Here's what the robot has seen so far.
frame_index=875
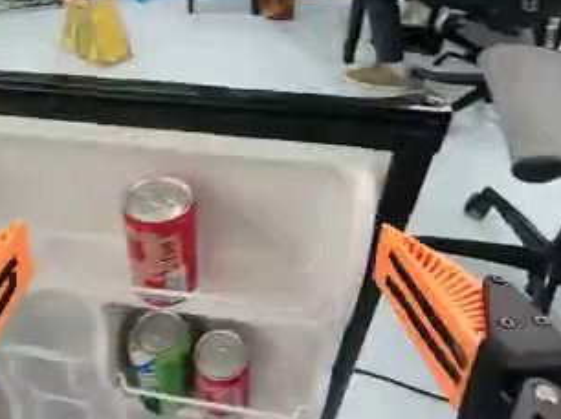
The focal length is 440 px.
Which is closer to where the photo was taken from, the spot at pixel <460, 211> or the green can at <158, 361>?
the green can at <158, 361>
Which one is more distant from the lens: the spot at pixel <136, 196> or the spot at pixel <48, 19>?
the spot at pixel <48, 19>
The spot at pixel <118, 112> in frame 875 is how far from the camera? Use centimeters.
30.6 cm
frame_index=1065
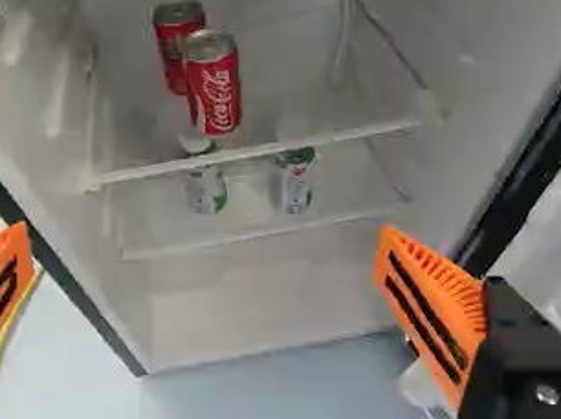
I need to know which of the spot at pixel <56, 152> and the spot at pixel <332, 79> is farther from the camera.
the spot at pixel <332, 79>
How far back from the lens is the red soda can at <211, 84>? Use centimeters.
41.0 cm
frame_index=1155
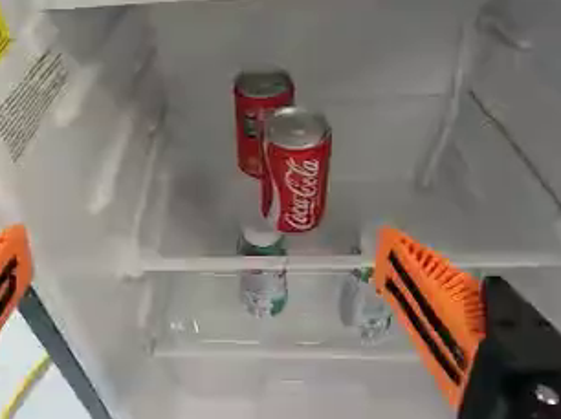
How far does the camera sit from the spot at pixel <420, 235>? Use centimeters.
63.5 cm
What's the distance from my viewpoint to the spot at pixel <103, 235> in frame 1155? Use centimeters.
34.0 cm
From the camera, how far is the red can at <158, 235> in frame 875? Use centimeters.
32.6 cm
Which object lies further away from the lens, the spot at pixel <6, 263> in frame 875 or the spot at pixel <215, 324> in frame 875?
the spot at pixel <215, 324> in frame 875
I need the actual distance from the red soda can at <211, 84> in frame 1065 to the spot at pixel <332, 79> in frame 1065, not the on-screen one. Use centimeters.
37.0 cm
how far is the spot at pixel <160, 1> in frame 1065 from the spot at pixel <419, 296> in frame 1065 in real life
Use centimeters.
55.0 cm
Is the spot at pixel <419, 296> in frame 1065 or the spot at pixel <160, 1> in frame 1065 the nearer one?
the spot at pixel <419, 296> in frame 1065
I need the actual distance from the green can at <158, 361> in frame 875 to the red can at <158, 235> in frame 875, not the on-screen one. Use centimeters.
18.0 cm
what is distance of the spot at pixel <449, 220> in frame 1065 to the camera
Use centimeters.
54.1 cm
